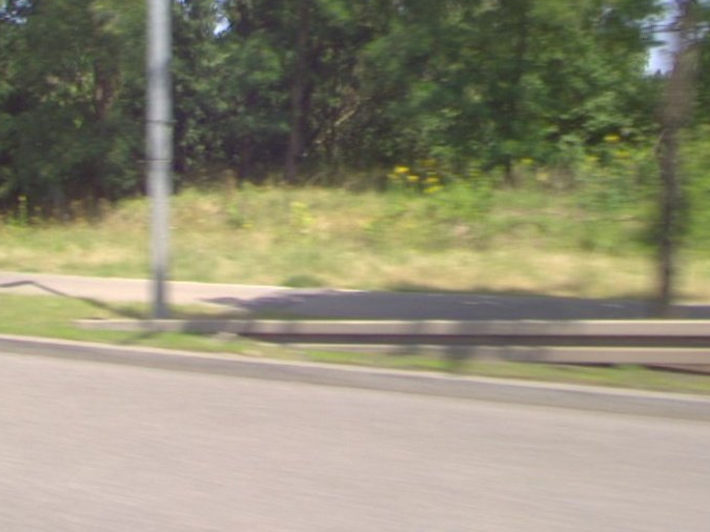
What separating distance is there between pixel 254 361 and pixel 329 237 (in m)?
10.0

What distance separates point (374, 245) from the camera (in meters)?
15.8

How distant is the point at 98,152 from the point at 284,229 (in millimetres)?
5965

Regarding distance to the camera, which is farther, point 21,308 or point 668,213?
point 21,308

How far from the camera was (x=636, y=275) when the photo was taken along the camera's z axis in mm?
13486

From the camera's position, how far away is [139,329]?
973 centimetres

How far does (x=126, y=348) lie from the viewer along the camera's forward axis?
9155 mm

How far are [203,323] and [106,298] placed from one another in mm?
2629

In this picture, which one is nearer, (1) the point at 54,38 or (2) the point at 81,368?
(2) the point at 81,368

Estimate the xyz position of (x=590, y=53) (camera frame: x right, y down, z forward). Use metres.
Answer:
(5.34, -4.72, 24.41)

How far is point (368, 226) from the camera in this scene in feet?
60.7

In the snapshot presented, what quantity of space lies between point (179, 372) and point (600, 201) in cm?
1140

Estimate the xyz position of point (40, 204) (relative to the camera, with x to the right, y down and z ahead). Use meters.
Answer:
(-7.68, -1.43, 24.48)

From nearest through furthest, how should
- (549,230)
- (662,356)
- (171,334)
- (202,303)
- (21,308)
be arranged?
(662,356)
(171,334)
(21,308)
(202,303)
(549,230)

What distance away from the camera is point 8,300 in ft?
40.1

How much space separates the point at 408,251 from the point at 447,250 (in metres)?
2.02

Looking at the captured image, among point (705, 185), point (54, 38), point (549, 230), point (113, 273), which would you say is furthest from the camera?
point (54, 38)

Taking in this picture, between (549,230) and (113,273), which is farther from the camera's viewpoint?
(549,230)

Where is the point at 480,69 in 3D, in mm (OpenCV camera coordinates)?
(2525, -3902, 21618)

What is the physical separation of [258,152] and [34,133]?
36.2ft

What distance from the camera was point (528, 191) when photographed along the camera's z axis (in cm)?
1978

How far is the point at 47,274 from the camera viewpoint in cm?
1495

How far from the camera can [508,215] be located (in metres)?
19.0
